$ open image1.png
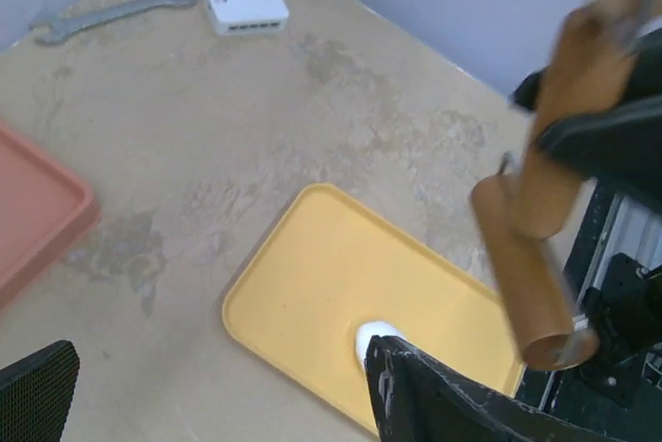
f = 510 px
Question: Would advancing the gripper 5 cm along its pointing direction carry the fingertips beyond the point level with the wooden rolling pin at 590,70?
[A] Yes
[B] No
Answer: B

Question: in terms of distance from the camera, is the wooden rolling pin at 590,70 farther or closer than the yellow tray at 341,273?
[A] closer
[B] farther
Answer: A

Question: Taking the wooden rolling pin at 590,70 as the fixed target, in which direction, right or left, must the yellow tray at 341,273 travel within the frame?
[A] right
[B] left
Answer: A

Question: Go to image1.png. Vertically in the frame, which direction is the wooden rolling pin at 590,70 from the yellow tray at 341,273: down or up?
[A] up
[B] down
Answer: A

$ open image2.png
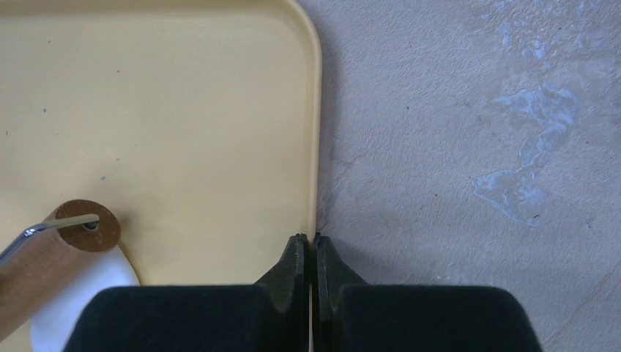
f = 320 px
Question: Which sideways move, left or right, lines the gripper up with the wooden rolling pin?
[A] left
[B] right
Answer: A

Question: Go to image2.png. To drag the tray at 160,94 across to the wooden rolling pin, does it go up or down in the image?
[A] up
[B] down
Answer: B

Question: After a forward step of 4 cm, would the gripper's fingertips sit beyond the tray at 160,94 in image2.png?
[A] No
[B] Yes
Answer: A

